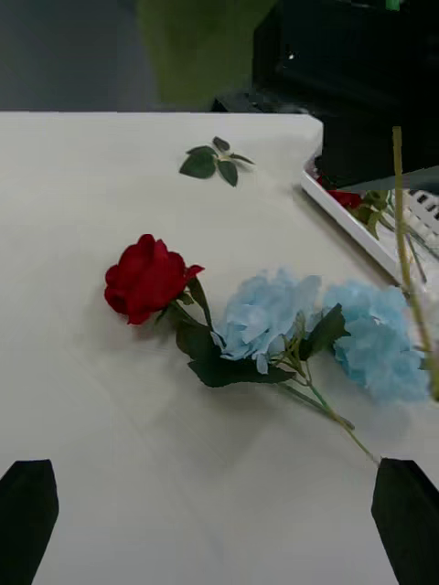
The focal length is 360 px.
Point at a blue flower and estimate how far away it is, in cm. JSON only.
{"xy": [258, 317], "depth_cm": 30.7}
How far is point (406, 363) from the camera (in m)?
0.411
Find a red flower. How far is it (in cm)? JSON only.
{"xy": [145, 277], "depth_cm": 31.3}
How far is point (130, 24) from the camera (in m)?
2.795
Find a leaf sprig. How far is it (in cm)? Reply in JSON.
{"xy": [198, 161], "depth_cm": 56.3}
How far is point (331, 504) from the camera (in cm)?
33.7
